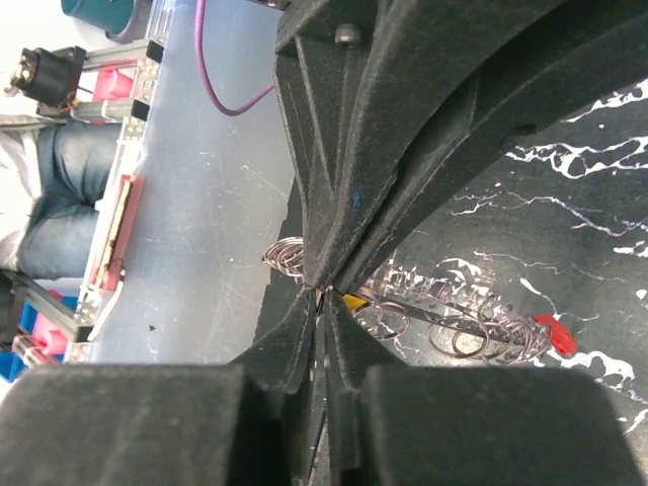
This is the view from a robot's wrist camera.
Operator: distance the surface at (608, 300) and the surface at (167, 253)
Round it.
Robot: 56 cm
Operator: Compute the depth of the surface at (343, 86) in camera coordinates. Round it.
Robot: 11 cm
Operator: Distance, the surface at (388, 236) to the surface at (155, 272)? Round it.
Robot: 59 cm
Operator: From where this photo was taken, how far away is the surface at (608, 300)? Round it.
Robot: 29 cm
